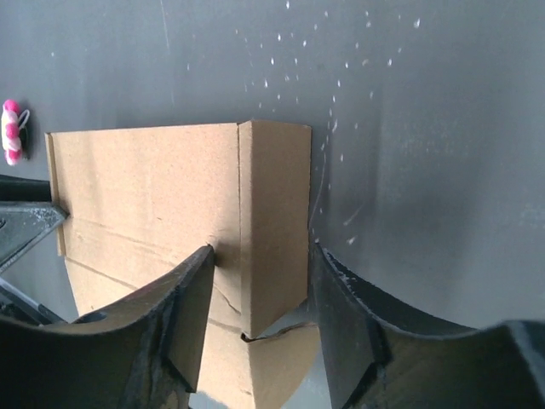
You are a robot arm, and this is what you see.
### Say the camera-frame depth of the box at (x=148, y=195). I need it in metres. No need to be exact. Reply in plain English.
Maybe 0.17 meters.

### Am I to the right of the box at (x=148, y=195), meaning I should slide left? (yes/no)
Yes

